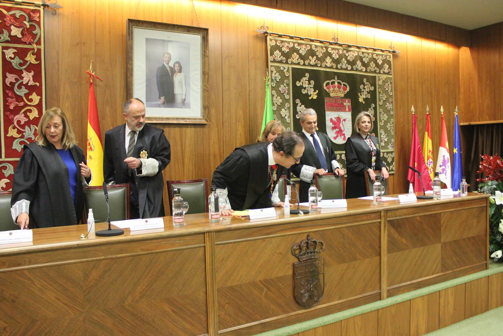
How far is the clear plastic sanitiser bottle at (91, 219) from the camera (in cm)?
198.3
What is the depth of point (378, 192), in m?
2.951
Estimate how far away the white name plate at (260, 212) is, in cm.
231.4
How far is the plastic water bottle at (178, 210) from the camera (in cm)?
213.7
